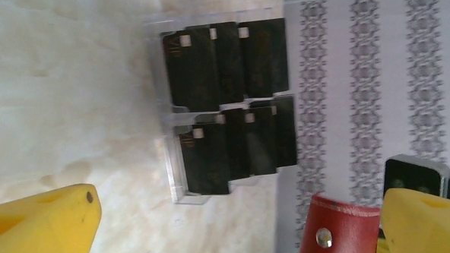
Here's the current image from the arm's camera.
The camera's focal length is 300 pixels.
Query: After mirroring the image left-to-right, would the black credit card at x=259, y=118 sit to the right or left of the pocketed card at x=188, y=48?
Result: left
Query: Which way do you tap the black credit card at x=259, y=118, right or left in this view, to open the gap between it and the pocketed card at x=188, y=48?
Result: right
Query: Measuring distance in pixels from the image's bottom edge, which of the pocketed card at x=188, y=48 or the black credit card at x=259, y=118 is farther?
Result: the pocketed card
